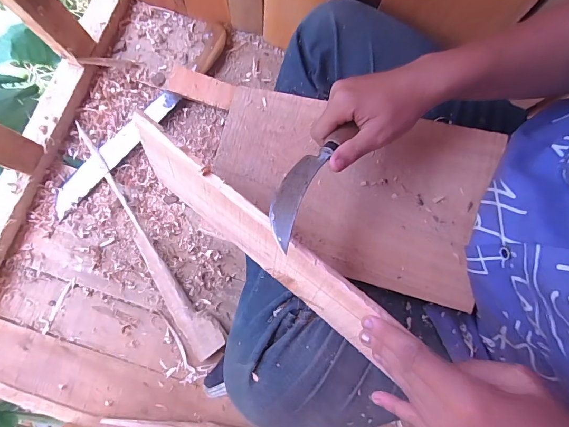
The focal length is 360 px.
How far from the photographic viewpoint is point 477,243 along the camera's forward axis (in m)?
0.362

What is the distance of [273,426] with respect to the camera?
1.242 ft

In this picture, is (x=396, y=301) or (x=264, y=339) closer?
(x=264, y=339)

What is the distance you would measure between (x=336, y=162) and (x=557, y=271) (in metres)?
0.181

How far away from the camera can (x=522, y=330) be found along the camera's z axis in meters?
0.332

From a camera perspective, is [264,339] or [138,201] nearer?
[264,339]

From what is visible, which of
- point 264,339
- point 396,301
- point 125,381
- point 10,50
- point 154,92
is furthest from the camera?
point 10,50

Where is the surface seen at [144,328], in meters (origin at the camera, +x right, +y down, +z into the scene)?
(-0.228, 0.185, 0.582)

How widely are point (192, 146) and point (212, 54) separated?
0.548 feet

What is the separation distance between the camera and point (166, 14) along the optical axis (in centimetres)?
64.6

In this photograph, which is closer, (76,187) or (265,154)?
(265,154)

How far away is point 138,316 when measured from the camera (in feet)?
1.913

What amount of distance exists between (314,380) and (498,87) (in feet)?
1.111

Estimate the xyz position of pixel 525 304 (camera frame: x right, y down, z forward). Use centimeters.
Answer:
(20.1, 7.5, 31.2)

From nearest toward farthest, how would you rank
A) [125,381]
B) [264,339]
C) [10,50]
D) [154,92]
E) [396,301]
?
[264,339], [396,301], [125,381], [154,92], [10,50]

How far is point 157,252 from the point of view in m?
0.591

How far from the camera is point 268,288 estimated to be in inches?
16.64

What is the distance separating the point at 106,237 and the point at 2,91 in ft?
5.410

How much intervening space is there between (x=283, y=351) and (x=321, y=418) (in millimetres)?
81

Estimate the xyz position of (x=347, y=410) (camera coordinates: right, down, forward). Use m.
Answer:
(0.065, 0.205, 0.388)

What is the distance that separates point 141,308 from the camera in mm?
584

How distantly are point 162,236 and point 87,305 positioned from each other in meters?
0.161

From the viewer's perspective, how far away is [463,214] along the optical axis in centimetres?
40.4
